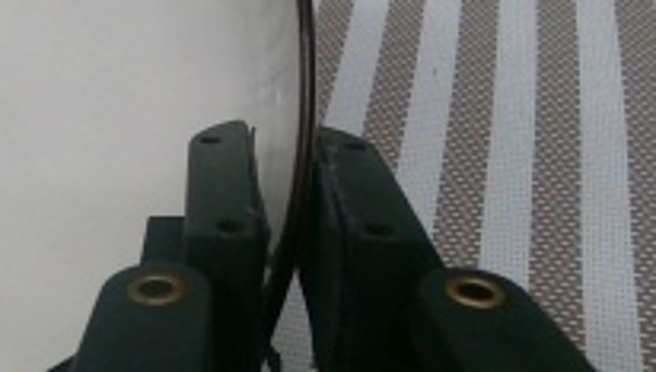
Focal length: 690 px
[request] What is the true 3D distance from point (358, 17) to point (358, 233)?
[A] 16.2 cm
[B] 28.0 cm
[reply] A
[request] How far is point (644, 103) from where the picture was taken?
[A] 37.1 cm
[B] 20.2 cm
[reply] B
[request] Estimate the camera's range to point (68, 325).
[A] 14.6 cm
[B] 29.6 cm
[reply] A
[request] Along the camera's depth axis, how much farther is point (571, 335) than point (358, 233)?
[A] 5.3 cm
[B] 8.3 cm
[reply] B
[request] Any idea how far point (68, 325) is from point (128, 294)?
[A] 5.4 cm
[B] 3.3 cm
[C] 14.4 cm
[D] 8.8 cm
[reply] D
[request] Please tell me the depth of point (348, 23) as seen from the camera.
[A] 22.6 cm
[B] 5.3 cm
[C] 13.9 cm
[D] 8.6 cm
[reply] A
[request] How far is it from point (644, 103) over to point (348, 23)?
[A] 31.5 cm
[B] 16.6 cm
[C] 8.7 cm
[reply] C
